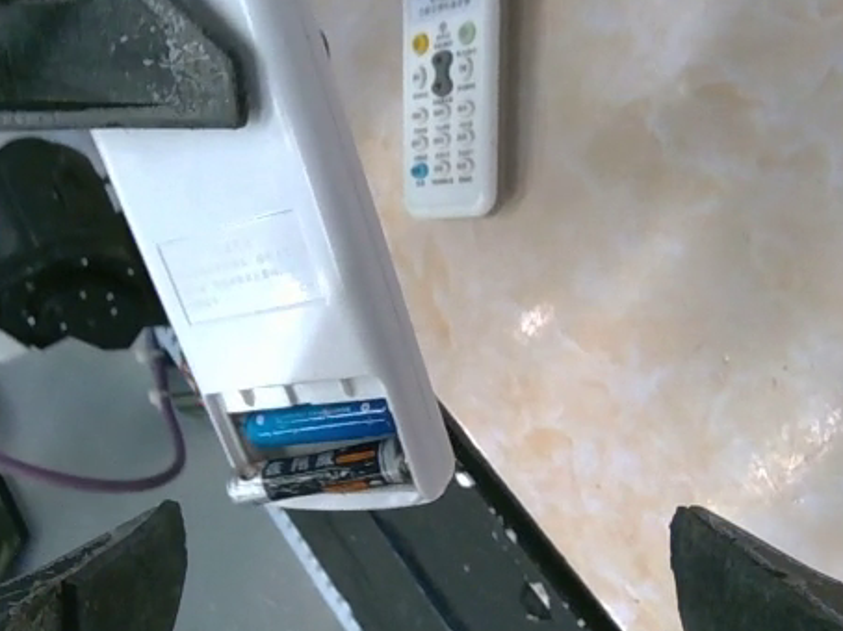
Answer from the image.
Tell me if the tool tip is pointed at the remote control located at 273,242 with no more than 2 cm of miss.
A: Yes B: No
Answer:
B: No
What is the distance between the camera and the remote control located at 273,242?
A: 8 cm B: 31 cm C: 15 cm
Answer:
C: 15 cm
